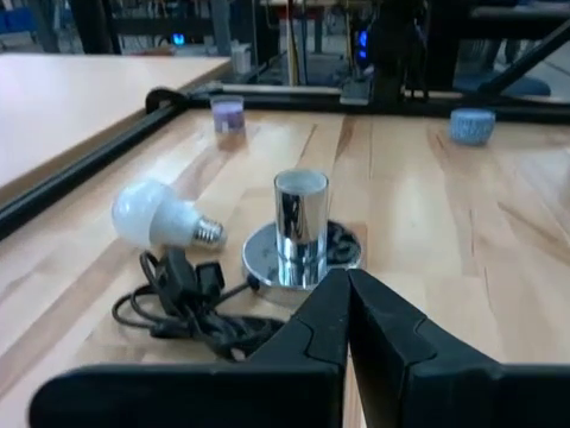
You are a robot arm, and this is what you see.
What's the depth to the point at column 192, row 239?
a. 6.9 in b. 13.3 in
b. 13.3 in

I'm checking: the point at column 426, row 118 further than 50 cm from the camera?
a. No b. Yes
b. Yes

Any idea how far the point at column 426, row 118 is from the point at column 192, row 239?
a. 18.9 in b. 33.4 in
a. 18.9 in

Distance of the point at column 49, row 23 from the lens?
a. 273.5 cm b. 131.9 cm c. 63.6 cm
a. 273.5 cm

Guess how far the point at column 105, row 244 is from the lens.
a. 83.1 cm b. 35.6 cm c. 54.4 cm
b. 35.6 cm

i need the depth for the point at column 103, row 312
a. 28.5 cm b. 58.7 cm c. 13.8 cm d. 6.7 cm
a. 28.5 cm

